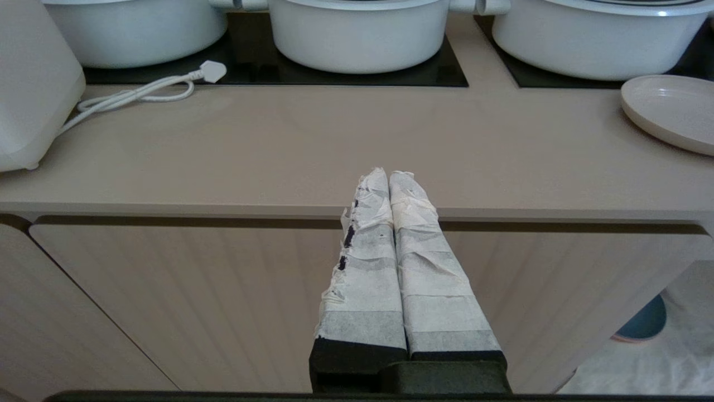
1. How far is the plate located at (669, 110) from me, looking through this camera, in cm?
51.6 cm
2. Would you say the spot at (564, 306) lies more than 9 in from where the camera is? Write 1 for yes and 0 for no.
1
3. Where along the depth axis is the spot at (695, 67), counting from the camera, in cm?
61.1 cm
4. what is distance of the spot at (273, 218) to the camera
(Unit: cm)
39.2 cm
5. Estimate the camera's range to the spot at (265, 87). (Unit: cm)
55.7 cm
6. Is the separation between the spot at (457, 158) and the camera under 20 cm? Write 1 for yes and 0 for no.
0
